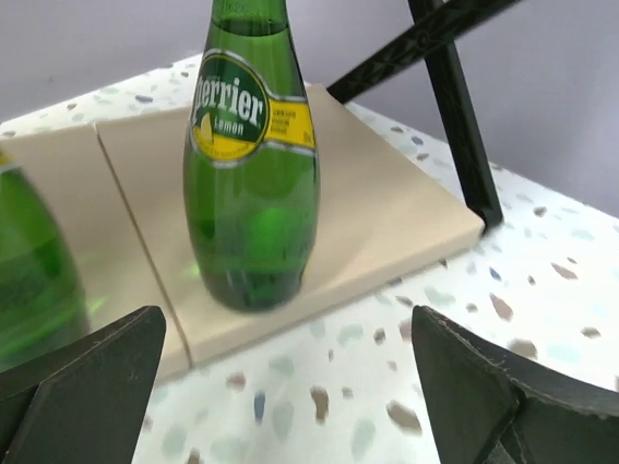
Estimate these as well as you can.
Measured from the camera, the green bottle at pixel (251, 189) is 7.2 inches away.
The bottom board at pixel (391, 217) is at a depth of 12.5 inches.
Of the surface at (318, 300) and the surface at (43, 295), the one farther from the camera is the surface at (318, 300).
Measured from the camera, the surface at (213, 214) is 7.6 inches away.
